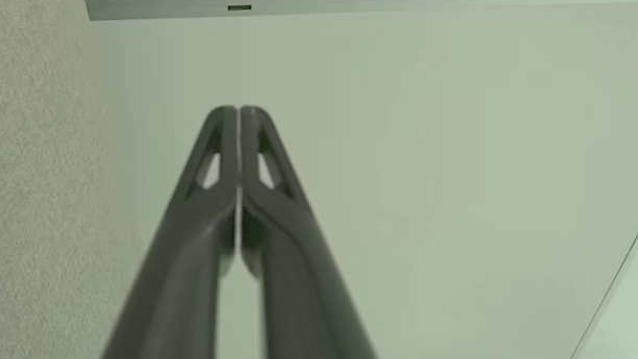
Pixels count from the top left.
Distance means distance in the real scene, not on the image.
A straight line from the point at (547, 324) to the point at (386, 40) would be 84.6 centimetres long.
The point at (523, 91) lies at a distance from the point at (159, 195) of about 63.9 centimetres.
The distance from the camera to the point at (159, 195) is 92.6 centimetres.
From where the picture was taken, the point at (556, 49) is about 83.2 centimetres away.
